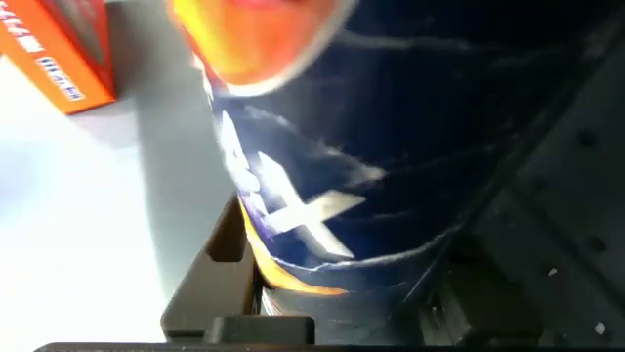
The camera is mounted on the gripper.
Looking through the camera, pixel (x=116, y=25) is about 0.336 m away.
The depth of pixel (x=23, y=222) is 0.213 m.
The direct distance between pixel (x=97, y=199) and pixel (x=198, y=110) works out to 0.098 m.
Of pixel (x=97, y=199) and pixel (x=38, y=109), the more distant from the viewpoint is pixel (x=38, y=109).
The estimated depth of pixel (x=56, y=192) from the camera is 0.225 m.
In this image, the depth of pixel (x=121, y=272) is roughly 0.191 m.
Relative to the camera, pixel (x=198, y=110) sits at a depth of 0.264 m.
